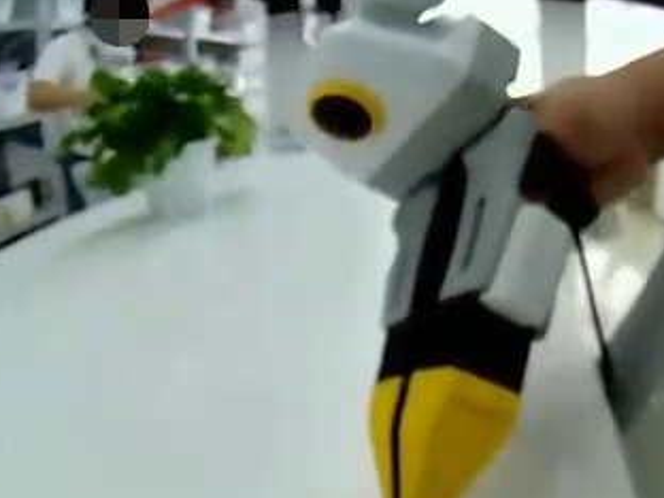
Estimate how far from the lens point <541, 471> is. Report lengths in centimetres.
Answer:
roughly 15.6 centimetres
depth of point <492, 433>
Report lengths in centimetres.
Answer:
roughly 10.8 centimetres
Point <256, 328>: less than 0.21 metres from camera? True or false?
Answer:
false
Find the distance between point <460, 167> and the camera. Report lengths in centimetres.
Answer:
roughly 16.2 centimetres
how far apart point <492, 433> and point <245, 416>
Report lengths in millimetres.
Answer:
roughly 146 millimetres
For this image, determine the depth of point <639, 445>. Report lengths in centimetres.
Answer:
roughly 17.3 centimetres
